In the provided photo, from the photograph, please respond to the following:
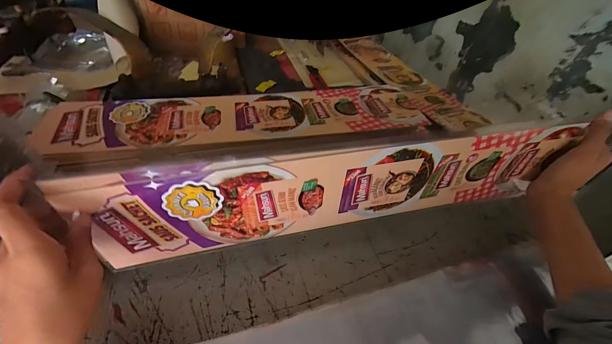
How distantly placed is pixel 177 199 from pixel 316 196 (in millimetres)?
138

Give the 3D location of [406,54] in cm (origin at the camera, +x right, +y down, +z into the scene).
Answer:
(50.0, -58.6, 137.6)

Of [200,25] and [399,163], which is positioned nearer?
[399,163]

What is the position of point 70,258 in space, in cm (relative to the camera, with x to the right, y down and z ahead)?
(-17.3, 6.4, 20.3)

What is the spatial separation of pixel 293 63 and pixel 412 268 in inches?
22.99

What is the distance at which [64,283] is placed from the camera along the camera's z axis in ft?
0.630

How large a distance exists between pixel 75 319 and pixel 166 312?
12.1 cm

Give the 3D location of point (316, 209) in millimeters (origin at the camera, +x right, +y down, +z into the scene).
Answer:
(12, 43, 318)

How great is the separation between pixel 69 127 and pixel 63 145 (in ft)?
0.133

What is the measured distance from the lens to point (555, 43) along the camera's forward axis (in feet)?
2.463

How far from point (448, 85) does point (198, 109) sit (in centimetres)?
111.1

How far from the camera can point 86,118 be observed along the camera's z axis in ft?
1.289

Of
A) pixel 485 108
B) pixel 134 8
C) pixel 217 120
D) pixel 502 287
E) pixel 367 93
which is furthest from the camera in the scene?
pixel 485 108

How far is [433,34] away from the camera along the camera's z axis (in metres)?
1.223

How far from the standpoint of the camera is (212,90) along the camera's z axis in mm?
600

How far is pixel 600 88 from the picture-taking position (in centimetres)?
66.6

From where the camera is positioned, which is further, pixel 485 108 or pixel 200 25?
pixel 485 108

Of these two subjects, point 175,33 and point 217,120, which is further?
point 175,33

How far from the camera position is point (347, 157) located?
26.9 cm

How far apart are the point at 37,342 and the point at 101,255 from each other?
0.375 ft

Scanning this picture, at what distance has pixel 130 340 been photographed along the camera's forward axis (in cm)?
27.8

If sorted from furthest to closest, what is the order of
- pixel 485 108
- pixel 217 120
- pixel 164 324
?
pixel 485 108, pixel 217 120, pixel 164 324

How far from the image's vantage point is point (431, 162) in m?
0.305
